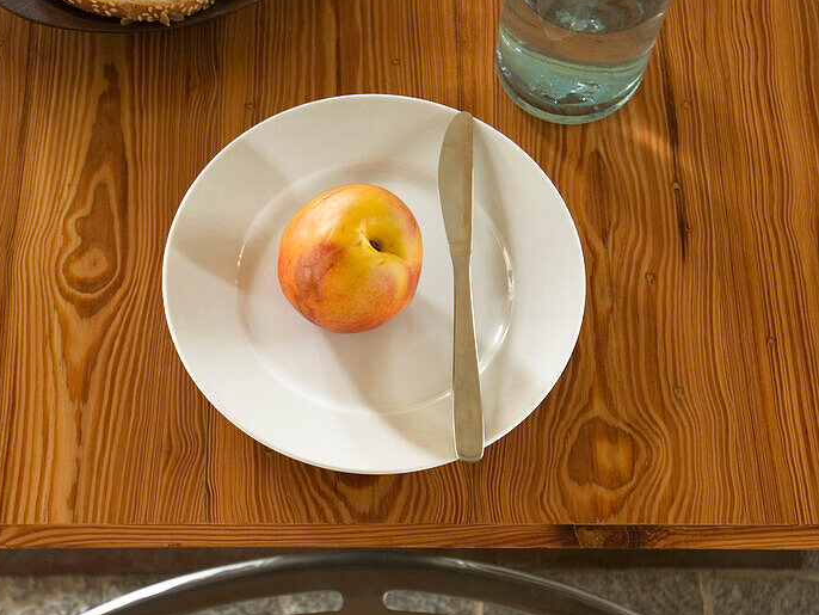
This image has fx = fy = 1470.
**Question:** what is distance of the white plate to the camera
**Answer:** Approximately 71.5 cm

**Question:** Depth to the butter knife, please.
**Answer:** Approximately 71.9 cm

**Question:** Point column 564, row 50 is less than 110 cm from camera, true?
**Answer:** Yes

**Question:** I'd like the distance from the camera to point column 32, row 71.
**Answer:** Approximately 78.4 cm

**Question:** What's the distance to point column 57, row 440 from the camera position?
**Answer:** Approximately 72.6 cm

